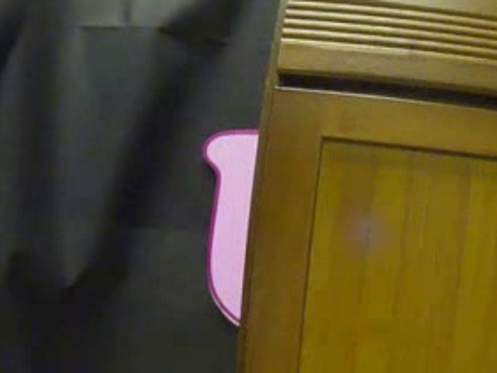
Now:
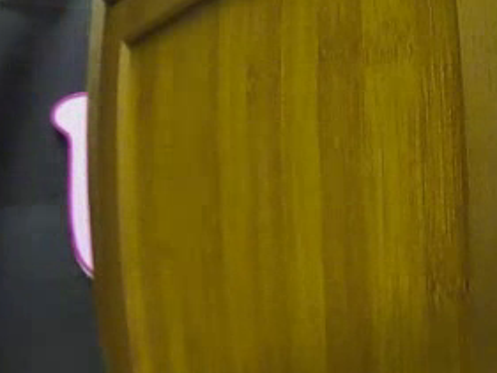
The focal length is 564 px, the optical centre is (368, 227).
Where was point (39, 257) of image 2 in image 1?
[174, 280]
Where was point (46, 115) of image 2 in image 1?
[198, 147]
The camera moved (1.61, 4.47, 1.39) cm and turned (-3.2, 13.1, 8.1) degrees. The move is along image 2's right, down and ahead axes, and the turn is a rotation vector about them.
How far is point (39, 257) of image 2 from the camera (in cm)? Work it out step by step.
Same point in image 1: (174, 280)
Lens distortion: too large to triangulate
Depth: about 60.6 cm
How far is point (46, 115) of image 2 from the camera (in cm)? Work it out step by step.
Same point in image 1: (198, 147)
Lens distortion: too large to triangulate
Depth: about 60.0 cm
